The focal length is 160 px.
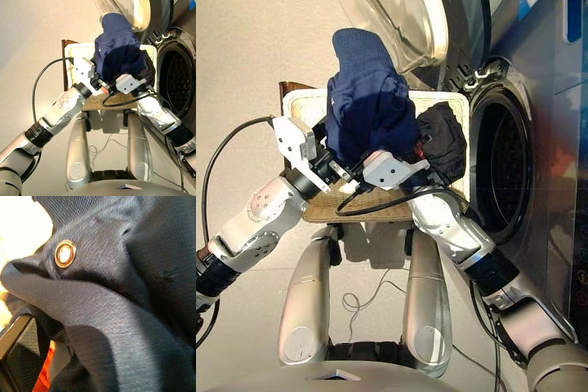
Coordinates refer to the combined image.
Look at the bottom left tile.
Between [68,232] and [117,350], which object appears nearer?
[117,350]

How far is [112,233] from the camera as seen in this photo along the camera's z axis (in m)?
0.079

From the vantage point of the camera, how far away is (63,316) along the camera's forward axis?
75 mm

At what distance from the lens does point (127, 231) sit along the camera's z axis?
80mm

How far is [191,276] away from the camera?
70 millimetres

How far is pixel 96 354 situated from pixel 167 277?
47mm

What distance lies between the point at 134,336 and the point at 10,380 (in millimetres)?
55

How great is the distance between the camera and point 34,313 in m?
0.087

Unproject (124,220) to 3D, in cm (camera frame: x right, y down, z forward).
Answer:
(1.3, -3.7, 8.1)

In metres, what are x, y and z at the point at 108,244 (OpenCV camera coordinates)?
(0.005, -0.024, 0.079)

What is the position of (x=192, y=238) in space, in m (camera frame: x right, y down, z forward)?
(0.044, -0.026, 0.072)

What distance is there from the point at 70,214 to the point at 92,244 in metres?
0.025

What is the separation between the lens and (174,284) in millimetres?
72

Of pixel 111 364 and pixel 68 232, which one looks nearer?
pixel 111 364

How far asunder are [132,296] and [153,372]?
3.4 cm

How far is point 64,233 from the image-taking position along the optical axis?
89 mm

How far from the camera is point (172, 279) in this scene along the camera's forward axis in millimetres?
72

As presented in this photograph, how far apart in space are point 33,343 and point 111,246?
63 millimetres

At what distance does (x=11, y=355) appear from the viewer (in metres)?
0.066

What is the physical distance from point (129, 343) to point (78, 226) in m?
0.065
